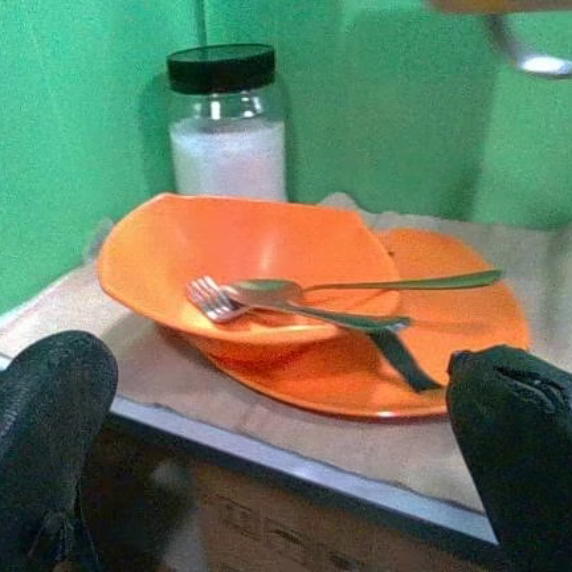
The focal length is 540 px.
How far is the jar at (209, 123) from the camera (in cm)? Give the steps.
Physical span ≈ 10.1 cm
Endpoints: (169, 125), (283, 121)
Span in the image = √((283 − 169)² + (125 − 121)²) = 114 px
Distance from the camera = focal length × physical span / span in the image = 540 × 10.1 / 114 = 47.8 cm
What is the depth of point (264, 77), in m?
0.448
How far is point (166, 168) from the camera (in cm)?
52.2
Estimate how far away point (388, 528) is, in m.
0.257
